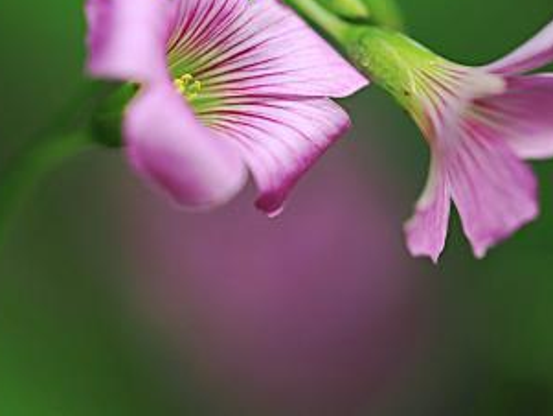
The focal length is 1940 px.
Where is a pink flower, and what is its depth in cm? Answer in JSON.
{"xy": [215, 78], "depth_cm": 13.8}
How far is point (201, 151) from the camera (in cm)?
11.5
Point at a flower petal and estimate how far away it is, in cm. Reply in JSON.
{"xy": [274, 57], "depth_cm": 13.3}
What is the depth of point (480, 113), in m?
0.131
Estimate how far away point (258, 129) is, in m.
0.131
